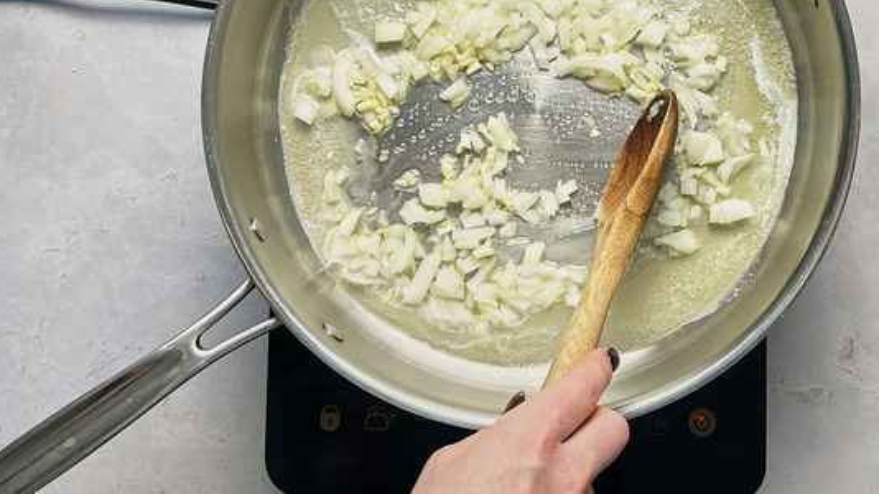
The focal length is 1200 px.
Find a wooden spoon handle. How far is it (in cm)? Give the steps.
Location: (596, 295)
Edges: (547, 384), (629, 218)
Size in the image = √((629 − 547)² + (384 − 218)²) = 185 px
True size ≈ 8.7 cm
Depth = focal length × true size / size in the image = 1200 × 8.7 / 185 = 56.4 cm
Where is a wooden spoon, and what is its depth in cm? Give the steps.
Location: (619, 224)
Edges: (550, 382), (669, 93)
Size in the image = √((669 − 550)² + (382 − 93)²) = 313 px
True size ≈ 14.9 cm
Depth = focal length × true size / size in the image = 1200 × 14.9 / 313 = 57.1 cm
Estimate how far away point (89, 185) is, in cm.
65.3
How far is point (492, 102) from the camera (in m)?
0.638
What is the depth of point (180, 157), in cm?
65.2
